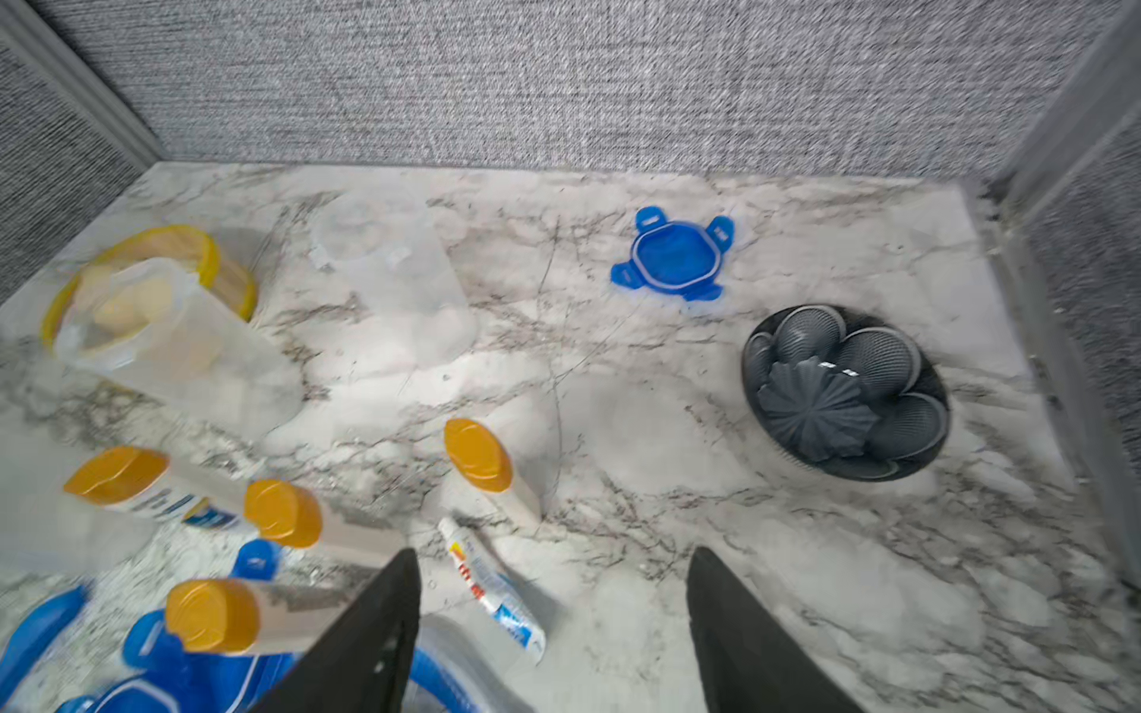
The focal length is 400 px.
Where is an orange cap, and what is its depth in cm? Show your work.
Position in the image: (477, 454)
Edges: (450, 419), (505, 490)
Apparent size = √((505 - 450)² + (490 - 419)²) = 90 px
Real size ≈ 4.4 cm
Distance from the camera = focal length × real size / apparent size = 400 × 4.4 / 90 = 19.6 cm
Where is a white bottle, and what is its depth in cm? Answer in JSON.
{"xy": [295, 518], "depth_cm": 19.7}
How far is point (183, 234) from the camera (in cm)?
44.8
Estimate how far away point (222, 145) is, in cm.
67.0
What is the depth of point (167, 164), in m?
0.665
